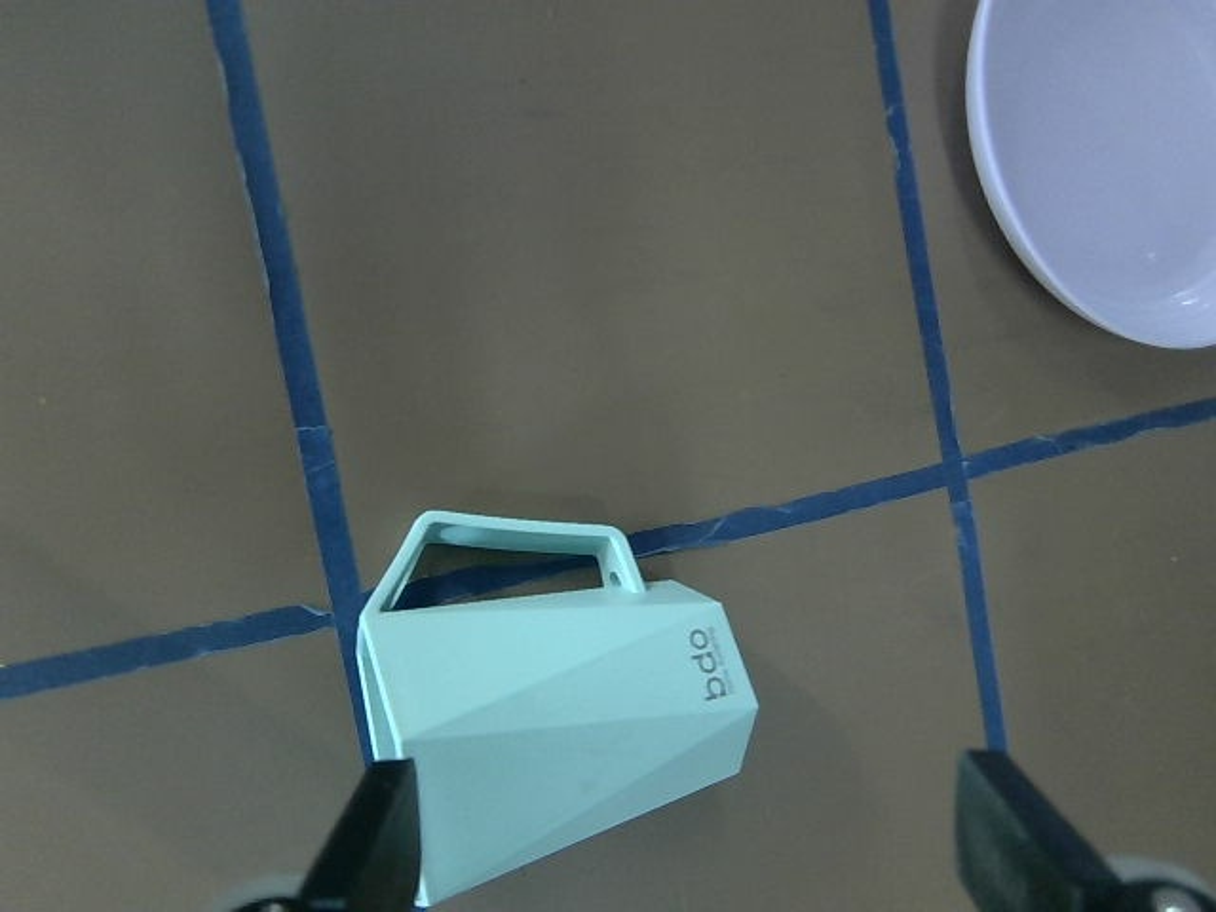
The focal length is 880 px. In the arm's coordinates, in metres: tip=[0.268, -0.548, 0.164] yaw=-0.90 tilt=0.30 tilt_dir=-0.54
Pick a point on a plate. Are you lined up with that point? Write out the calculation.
Plate: at (1091, 94)
Going straight down, the gripper lands at: (574, 665)
Gap right in the image ≈ 0.247 m
Gap up in the image ≈ 0.207 m
Image right, in the arm's axes = (cos(yaw), sin(yaw)) = (cos(-0.90), sin(-0.90)) = (0.622, -0.783)
Image up, in the arm's axes = (-sin(yaw), cos(yaw)) = (0.783, 0.622)
Move = gap right × image right + gap up × image up = 0.247 × (0.622, -0.783) + 0.207 × (0.783, 0.622) = (0.316, -0.065) m
New position = tip + move = (0.268, -0.548) + (0.316, -0.065) = (0.584, -0.613) m
Length of the move = √(0.316² + (-0.065)²) = 0.323 m
Lined up (within 0.02 m)? 0.323 ≥ 0.02, so no
